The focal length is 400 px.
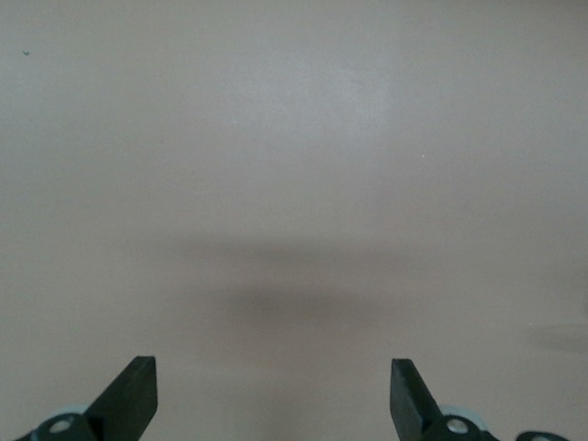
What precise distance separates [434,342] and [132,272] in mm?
475

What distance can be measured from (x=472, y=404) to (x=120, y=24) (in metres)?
0.773

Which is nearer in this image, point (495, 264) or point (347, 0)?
point (347, 0)

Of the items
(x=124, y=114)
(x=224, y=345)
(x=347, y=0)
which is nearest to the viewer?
(x=347, y=0)

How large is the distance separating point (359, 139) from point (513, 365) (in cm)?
42.3

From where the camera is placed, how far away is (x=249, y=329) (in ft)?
2.022

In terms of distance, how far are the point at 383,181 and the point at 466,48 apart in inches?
8.42

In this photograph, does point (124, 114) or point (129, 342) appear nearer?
point (124, 114)

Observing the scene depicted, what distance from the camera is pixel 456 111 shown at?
55.6 cm

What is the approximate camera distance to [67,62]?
566 mm

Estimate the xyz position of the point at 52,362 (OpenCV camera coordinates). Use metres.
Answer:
(-0.384, 0.226, 0.637)

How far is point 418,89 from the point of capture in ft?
1.815

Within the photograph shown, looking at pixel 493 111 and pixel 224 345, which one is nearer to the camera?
pixel 493 111

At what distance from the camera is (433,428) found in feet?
0.346

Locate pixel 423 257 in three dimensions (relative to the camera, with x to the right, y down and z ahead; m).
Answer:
(0.192, 0.055, 0.589)

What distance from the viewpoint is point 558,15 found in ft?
1.741

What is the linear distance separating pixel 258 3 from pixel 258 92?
0.119m

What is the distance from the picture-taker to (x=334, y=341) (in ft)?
2.014

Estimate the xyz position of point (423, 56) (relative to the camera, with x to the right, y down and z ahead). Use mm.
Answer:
(180, -229, 546)

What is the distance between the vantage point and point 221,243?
0.598 meters

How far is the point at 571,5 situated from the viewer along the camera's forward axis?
528 millimetres

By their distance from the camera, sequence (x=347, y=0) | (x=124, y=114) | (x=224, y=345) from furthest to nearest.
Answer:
(x=224, y=345) > (x=124, y=114) > (x=347, y=0)

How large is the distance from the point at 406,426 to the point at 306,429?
57.5 centimetres
